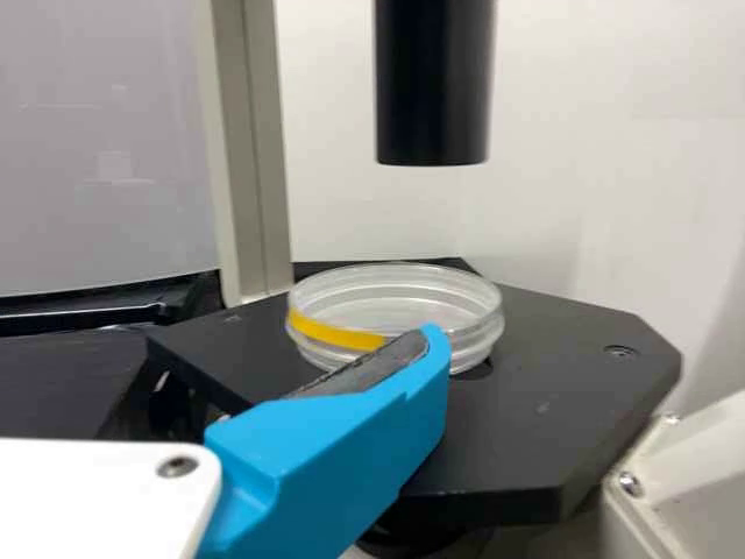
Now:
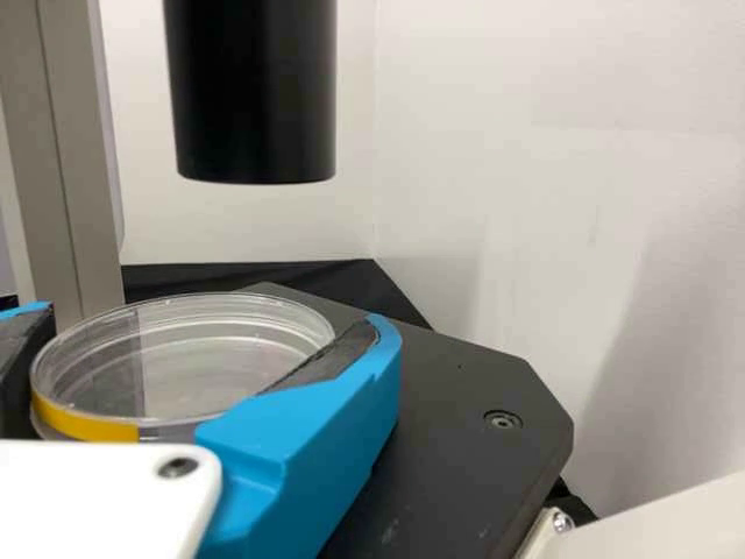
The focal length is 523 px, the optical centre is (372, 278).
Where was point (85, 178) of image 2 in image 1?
[274, 191]
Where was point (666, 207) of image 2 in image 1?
out of view
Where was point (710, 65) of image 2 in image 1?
out of view
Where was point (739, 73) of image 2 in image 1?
out of view
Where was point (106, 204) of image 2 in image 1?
[286, 211]
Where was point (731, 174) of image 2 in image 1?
out of view
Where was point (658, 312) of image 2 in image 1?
out of view
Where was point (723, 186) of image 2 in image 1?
out of view
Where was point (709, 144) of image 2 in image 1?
out of view
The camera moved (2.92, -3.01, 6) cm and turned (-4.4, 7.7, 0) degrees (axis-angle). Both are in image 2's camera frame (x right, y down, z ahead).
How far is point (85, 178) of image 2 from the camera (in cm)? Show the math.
Match in image 1: (274, 191)
Lens distortion: small
Without the rotation = (274, 191) rotated by (4.4, -7.7, 0) degrees = (197, 145)
Shift in x = 197 − 85 = 112 px
Pixels from centre = 197 − 372 = -175 px
Depth = (focal length × move right − pixels from centre × move ahead) / shift = (523 × 2.92 − (-175) × 6) / 112 = (1527.16 − (-1050)) / 112 = 2577.16 / 112 = 23.0 cm
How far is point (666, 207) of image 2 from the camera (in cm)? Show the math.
Match in image 1: out of view, so can't triangulate
Depth by eye ≈ 33.4 cm
